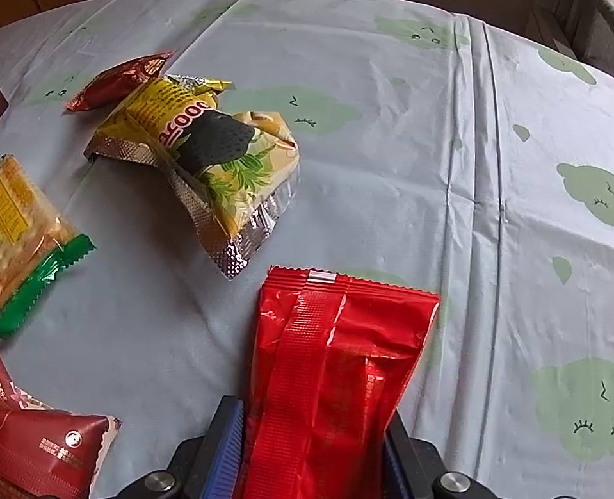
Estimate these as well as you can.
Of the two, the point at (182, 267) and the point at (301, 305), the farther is the point at (182, 267).
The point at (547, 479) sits 10.4cm from the camera.
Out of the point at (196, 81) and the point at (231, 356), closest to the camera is the point at (231, 356).
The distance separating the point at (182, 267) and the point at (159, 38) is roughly 21.4cm.
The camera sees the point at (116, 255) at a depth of 15.2cm.
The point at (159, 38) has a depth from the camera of 25.9cm.
